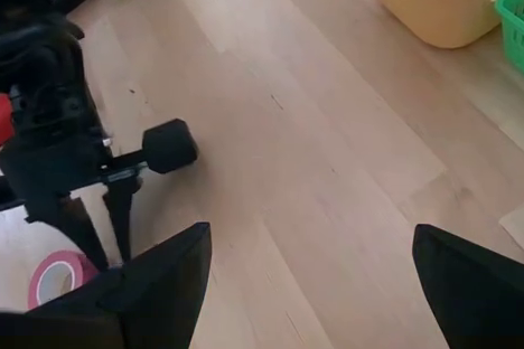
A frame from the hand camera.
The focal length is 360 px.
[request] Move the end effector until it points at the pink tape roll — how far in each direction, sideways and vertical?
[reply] Left: 20.8 centimetres, then down: 14.0 centimetres.
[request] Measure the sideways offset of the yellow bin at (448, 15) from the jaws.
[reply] Right: 10.8 centimetres.
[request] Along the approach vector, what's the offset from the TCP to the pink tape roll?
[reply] Approx. 18.2 centimetres.
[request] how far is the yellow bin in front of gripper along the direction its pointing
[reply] Approx. 18.5 centimetres.
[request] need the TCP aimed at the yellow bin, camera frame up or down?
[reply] Up.
